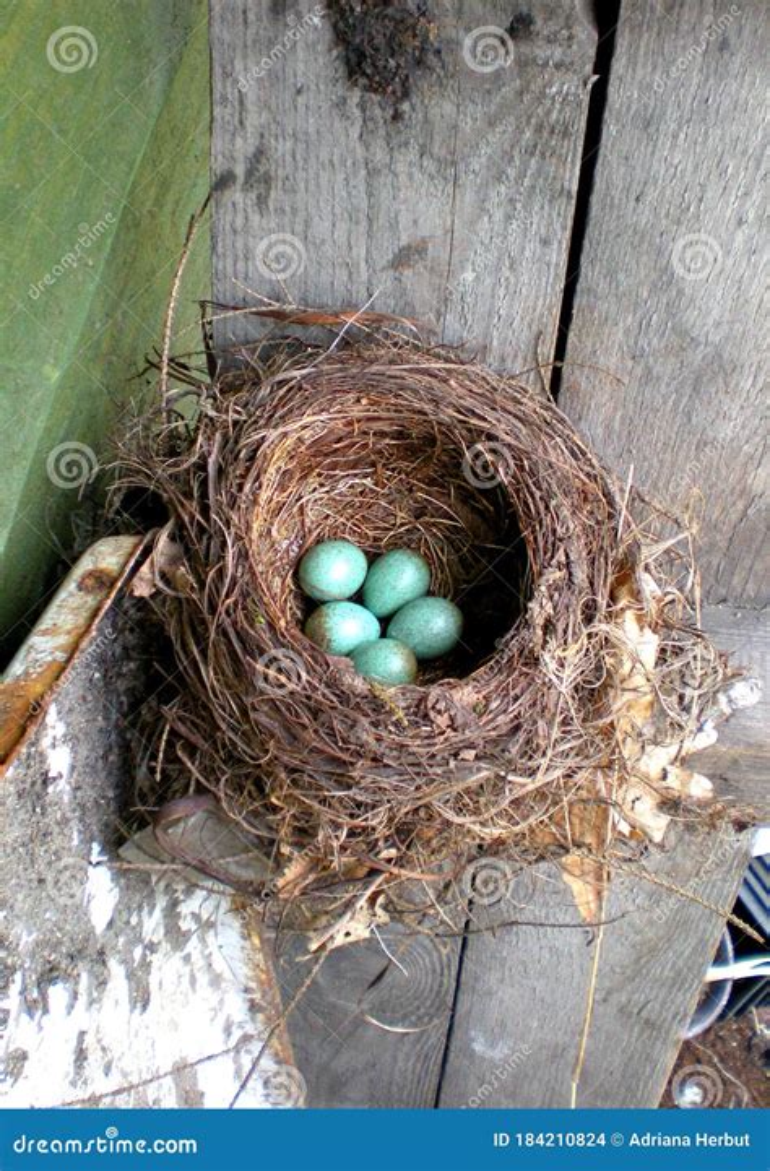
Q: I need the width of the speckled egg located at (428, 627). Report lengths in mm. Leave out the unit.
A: 23
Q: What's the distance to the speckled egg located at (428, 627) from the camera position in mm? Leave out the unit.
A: 644
